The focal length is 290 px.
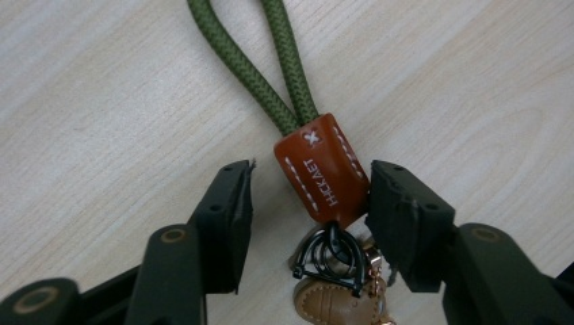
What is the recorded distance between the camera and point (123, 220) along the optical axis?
0.106m

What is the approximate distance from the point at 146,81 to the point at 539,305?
117 millimetres

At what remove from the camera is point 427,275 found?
7.1cm

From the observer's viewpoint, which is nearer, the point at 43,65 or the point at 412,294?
the point at 43,65

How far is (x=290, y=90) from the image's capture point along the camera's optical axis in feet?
0.336

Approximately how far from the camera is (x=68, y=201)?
0.103 m

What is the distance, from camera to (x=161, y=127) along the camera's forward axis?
0.104 metres

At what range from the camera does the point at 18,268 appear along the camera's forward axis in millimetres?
104

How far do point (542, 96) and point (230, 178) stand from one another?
0.425ft

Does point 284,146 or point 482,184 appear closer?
point 284,146

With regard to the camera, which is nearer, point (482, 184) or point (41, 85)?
point (41, 85)

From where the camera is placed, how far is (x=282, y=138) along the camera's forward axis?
0.327 ft

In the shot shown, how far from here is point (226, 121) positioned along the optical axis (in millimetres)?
107

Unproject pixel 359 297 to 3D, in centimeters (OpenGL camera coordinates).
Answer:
(2.7, -5.0, -10.8)

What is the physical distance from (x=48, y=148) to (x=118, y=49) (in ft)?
0.138

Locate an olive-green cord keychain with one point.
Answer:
(289, 61)

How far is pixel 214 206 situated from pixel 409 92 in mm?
87

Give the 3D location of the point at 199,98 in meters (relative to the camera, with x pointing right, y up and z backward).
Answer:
(-0.031, 0.023, -0.105)
